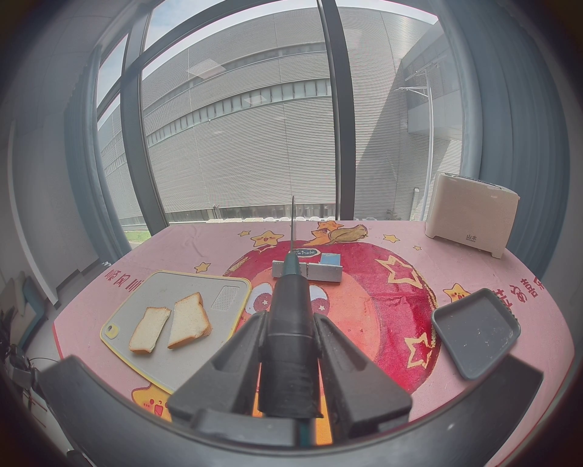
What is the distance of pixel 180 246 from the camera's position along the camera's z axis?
402 millimetres

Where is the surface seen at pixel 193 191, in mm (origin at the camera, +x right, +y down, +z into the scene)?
(-719, -307, 1034)

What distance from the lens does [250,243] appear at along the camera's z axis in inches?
15.16

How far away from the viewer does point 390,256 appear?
28.9 centimetres

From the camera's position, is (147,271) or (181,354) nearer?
(181,354)

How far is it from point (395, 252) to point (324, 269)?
175mm

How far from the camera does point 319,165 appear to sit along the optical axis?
0.800 meters

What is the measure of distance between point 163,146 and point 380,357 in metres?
1.586

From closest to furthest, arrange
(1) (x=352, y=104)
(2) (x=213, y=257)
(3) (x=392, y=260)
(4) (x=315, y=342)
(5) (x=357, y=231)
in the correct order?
(4) (x=315, y=342) → (3) (x=392, y=260) → (2) (x=213, y=257) → (5) (x=357, y=231) → (1) (x=352, y=104)

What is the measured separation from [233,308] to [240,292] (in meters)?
0.032

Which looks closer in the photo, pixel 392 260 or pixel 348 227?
pixel 392 260

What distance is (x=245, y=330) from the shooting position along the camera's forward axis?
0.066 metres

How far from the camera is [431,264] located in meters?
0.246

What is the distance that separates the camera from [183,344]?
152 millimetres

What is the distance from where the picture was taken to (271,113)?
72.8 cm

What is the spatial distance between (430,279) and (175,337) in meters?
0.399

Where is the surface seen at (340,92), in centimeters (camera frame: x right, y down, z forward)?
(19.1, -55.7, 48.0)

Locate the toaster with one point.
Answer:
(470,213)
